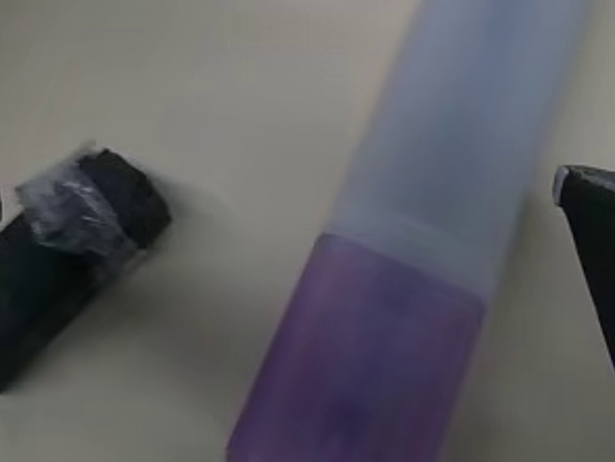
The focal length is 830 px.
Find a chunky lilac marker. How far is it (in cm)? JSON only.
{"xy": [346, 417], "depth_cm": 11.1}
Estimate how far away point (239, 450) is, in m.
0.112
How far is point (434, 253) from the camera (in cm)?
12.3
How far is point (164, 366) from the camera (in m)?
0.122
